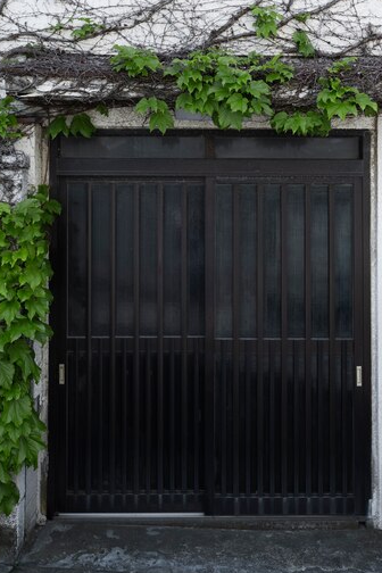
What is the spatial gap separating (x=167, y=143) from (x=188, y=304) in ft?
4.05

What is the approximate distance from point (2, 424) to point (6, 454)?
0.19m

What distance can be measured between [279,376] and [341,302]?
741 mm

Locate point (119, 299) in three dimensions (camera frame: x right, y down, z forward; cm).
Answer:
(-54, 10, 501)

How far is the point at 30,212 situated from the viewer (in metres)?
4.35

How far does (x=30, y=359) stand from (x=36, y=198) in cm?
110

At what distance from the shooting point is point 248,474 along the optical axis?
498cm

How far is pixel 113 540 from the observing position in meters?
4.70

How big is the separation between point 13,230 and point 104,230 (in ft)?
2.79

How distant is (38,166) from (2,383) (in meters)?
1.64

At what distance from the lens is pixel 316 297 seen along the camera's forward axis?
16.3ft

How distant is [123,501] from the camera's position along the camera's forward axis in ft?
16.5

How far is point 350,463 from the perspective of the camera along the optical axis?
4959 millimetres

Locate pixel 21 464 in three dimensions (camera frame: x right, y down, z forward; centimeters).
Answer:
(-113, 118, 437)

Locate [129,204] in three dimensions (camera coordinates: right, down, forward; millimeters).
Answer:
(-475, -632, 5007)

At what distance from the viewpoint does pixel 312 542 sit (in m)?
4.67

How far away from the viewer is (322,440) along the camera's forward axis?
4970 mm

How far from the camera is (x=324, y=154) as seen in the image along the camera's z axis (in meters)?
4.95
